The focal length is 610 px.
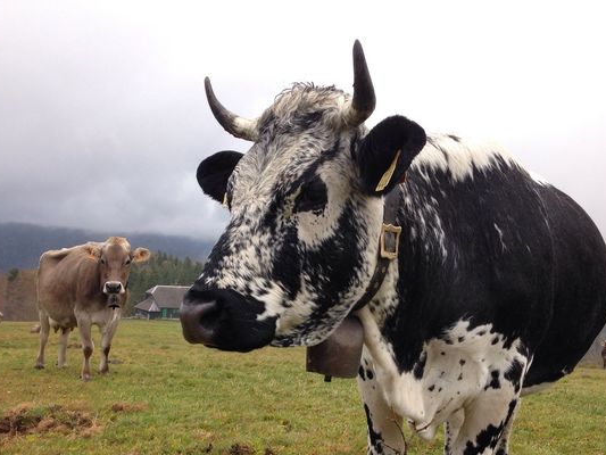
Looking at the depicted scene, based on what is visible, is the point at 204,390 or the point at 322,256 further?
the point at 204,390

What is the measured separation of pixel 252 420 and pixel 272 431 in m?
1.00

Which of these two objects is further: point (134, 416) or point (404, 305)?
point (134, 416)

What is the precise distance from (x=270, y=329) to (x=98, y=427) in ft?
24.9

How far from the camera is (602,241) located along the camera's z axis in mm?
5785

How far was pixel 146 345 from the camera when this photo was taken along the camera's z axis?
26.2 m

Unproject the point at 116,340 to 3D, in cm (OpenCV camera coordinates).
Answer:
(-873, 529, 2815)

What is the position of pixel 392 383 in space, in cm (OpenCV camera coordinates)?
(49, 86, 335)

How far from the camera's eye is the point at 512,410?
3.71 m

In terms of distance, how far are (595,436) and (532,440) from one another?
5.15 feet

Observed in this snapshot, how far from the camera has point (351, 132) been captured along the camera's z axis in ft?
9.78

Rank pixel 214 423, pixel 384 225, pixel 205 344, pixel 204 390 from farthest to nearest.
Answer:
pixel 204 390, pixel 214 423, pixel 384 225, pixel 205 344

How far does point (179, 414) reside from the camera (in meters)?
10.3

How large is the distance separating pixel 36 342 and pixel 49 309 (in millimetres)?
10086

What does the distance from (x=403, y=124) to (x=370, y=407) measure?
2.03 metres

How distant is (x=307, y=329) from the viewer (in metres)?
2.85

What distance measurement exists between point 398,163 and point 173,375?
1394 centimetres

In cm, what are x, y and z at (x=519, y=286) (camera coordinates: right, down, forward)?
(126, 34, 356)

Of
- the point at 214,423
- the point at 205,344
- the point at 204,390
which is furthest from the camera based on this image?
the point at 204,390

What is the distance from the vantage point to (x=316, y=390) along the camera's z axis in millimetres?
13408

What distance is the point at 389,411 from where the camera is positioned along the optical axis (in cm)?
391

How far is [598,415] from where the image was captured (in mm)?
12738

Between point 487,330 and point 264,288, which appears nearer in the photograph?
point 264,288
